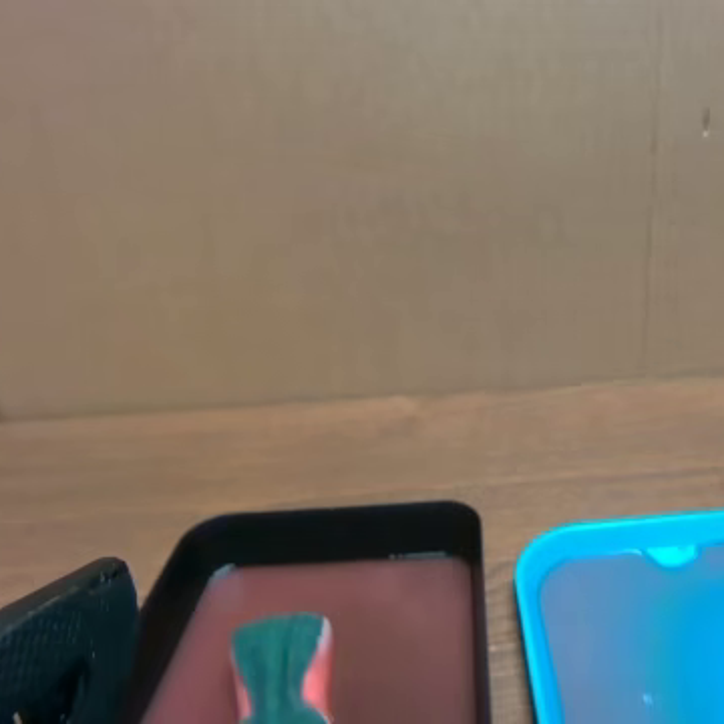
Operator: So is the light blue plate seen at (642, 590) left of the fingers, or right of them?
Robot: right
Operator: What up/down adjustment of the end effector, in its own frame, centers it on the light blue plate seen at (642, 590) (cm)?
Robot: 21.8 down
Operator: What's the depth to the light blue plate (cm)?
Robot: 38.6
